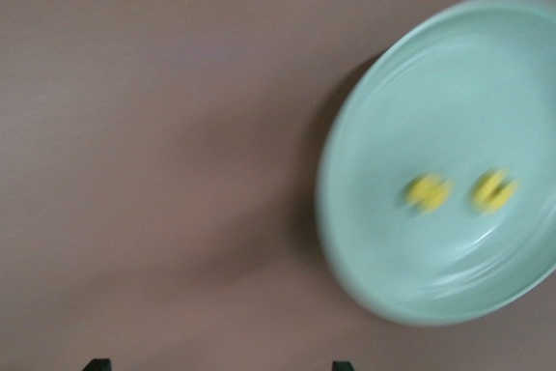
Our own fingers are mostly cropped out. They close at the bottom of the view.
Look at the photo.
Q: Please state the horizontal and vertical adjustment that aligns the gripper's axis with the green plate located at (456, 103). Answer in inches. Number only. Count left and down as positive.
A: -5.6, -5.2
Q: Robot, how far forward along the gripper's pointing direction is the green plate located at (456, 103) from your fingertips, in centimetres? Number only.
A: 8.3
